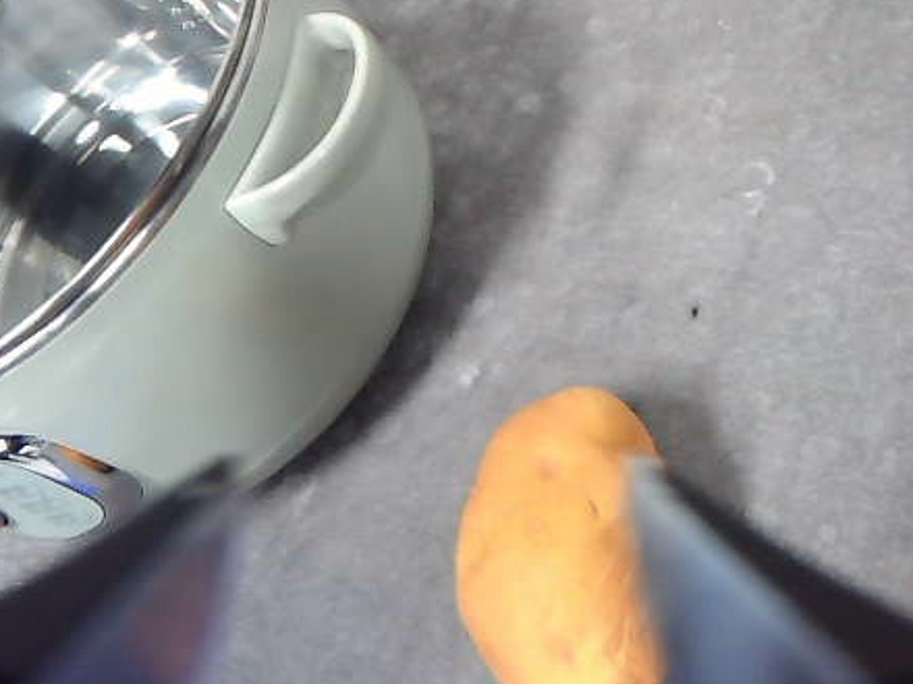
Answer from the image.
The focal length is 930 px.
1. Would the hand remain short of the lid following a 10 centimeters forward move along its axis?
Yes.
2. Where does the pot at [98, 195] sit, left or right, with respect to the gripper?
Left.
3. What lateral correction lines the TCP up with the potato? I need it in centimeters. A rough figure will do.
3 centimeters to the right.
